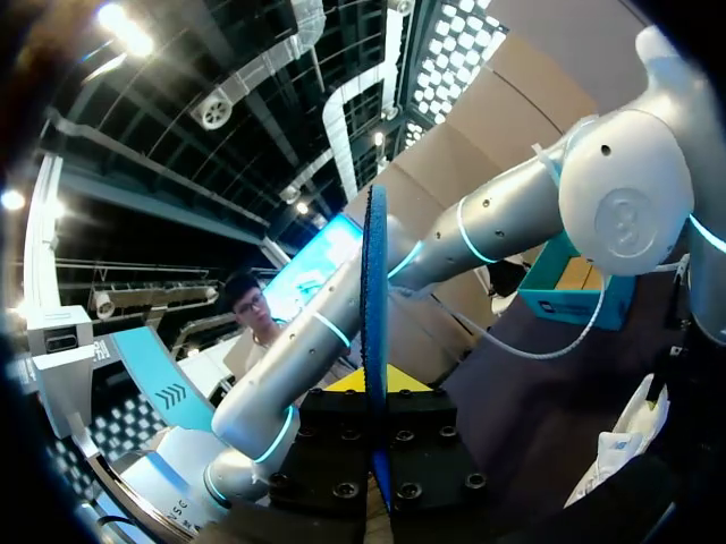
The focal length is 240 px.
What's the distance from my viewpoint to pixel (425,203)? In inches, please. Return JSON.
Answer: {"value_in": 79.7}
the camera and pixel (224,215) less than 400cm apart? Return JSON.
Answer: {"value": false}
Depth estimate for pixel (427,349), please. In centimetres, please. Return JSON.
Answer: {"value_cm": 206.0}
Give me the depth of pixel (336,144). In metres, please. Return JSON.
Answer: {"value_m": 5.044}
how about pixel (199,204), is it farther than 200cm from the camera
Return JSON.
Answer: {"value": true}
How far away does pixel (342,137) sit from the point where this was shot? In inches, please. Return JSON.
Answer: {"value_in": 194.5}
